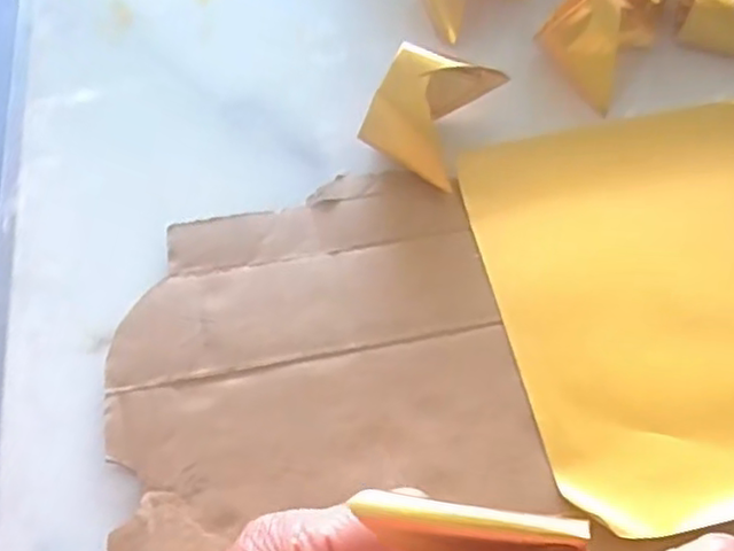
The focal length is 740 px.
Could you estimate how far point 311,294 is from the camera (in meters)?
0.372

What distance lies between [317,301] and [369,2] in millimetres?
234

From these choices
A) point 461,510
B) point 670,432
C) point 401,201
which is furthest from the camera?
point 401,201

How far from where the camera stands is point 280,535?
211 mm

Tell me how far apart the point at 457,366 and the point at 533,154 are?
0.428 feet

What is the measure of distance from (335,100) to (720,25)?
237 millimetres

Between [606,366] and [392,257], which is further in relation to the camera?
[392,257]

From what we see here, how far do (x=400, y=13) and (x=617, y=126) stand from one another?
16.6 centimetres

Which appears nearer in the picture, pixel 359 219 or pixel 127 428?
pixel 127 428

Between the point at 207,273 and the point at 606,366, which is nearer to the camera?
the point at 606,366

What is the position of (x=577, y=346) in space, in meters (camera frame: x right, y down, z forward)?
(0.100, 0.034, 0.349)

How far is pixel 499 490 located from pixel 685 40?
314mm

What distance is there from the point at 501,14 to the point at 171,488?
0.361 m

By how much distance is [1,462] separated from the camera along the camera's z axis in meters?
0.337

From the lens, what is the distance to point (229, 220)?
398 mm

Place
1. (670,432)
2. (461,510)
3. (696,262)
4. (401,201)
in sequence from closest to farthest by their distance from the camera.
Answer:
(461,510)
(670,432)
(696,262)
(401,201)

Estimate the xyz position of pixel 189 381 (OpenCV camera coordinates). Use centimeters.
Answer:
(-8.1, 4.8, 34.4)

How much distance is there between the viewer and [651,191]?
0.382 m

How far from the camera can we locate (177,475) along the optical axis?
0.321 metres

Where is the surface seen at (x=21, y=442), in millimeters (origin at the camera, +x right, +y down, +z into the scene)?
(-153, 74, 339)

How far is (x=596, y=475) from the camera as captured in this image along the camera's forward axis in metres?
0.314

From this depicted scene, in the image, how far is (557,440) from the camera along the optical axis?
12.75 inches

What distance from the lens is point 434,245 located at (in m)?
0.386
